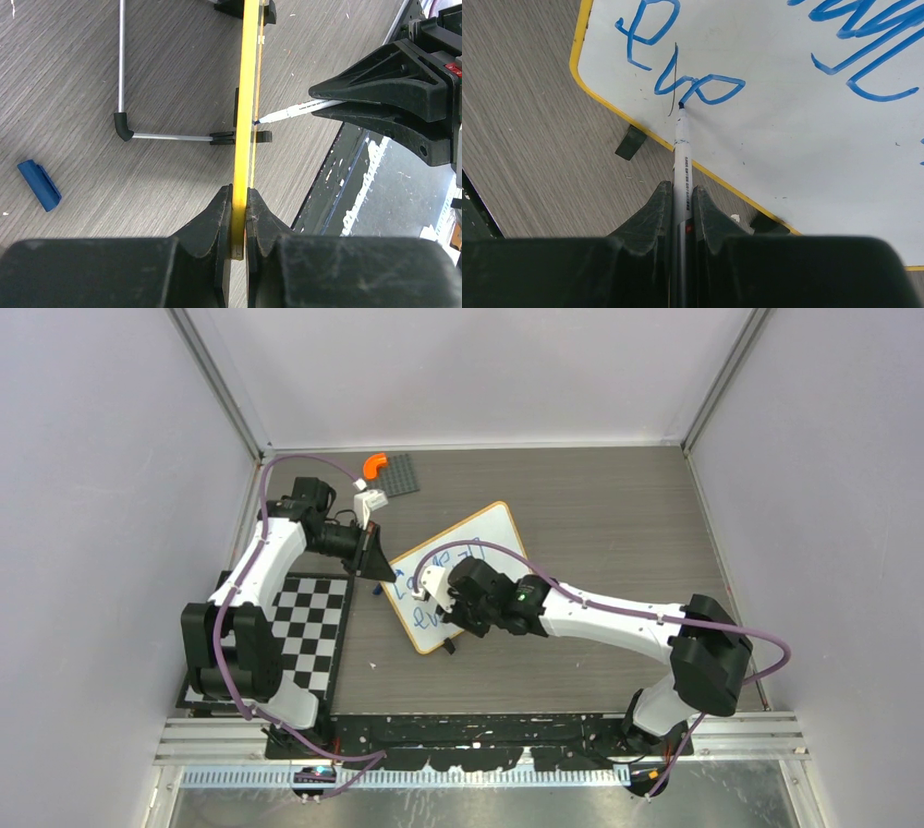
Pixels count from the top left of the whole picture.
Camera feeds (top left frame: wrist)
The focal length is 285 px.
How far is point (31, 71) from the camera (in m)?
0.22
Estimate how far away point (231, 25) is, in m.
0.32
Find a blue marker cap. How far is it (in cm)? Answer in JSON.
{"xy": [39, 186], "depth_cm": 21.8}
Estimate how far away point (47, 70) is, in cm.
22.2
